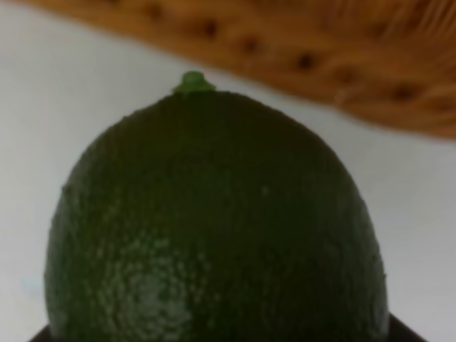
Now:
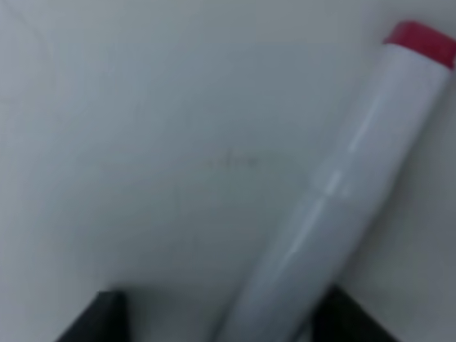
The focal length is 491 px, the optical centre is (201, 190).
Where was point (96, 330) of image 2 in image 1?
on the gripper
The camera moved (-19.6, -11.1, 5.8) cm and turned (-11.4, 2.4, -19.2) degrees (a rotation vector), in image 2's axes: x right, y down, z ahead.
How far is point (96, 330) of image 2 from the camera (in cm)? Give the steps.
Match in image 1: it moves with the camera, so can't triangulate
Depth ≈ 9.6 cm
